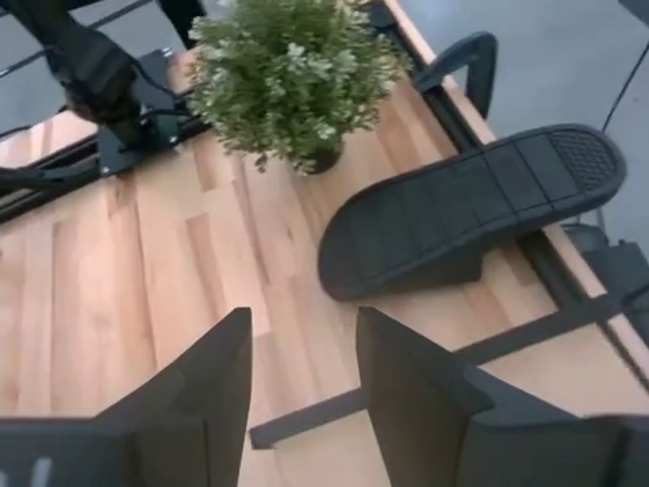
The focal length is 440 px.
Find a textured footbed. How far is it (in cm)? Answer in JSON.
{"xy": [436, 215], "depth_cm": 39.2}
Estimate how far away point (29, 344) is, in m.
0.551
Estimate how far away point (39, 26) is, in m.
0.449
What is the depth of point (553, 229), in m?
0.400
